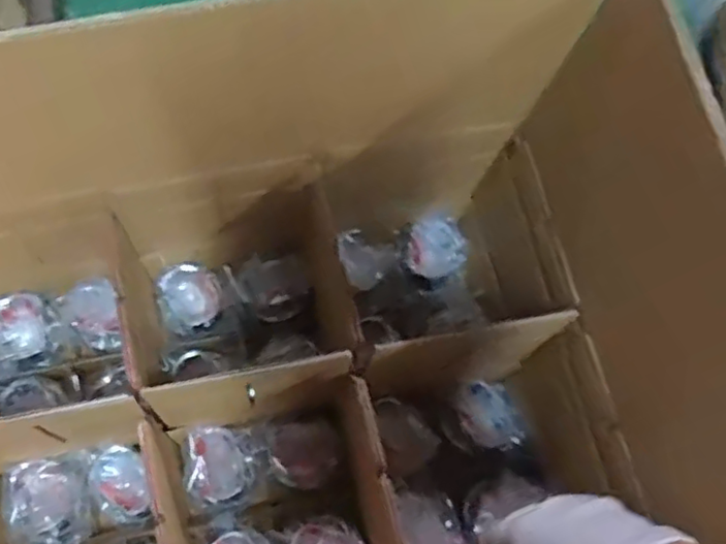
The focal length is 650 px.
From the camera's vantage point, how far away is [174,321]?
0.666m

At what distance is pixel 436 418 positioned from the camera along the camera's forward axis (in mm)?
662

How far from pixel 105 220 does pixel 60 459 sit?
0.235m

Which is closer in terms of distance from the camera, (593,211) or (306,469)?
(593,211)

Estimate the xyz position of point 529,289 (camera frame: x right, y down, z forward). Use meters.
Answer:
(0.147, 0.021, 0.636)

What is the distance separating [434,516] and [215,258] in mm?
339

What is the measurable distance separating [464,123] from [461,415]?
10.72 inches

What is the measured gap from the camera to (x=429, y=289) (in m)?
0.736

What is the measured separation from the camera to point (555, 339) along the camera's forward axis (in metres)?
0.599

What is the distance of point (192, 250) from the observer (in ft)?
2.198

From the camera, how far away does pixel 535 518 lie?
19.11 inches

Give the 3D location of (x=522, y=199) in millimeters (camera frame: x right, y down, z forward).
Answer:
(136, -59, 633)

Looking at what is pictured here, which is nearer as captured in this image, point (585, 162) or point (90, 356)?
point (585, 162)

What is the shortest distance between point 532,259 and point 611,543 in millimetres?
261

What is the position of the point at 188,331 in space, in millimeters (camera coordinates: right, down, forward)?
(-183, 63, 661)

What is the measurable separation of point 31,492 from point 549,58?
0.573 metres

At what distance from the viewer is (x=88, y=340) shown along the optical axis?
0.644 meters

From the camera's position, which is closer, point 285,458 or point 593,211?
point 593,211

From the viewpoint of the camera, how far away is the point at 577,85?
52.5 centimetres

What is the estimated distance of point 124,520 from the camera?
0.565m

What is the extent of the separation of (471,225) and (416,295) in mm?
93
